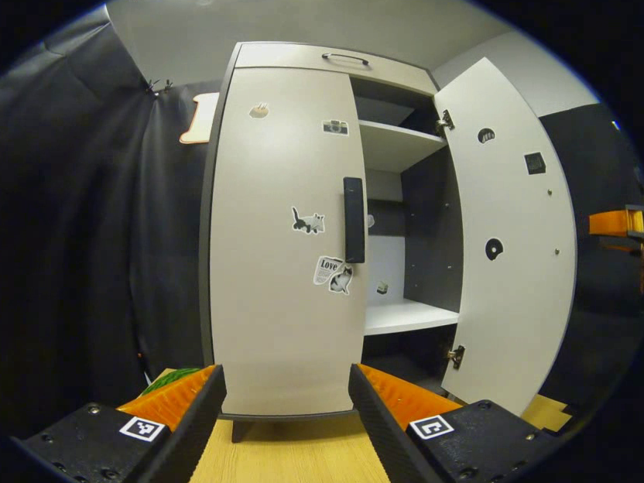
Q: Where along the depth axis is the white shelves at (406,316), counting from the camera? Not visible? Then just say unknown.
A: About 486 mm
Q: Find a black upright handle. Give the pixel, then the depth in mm. Not visible? Then just say unknown.
A: (354,219), 351 mm
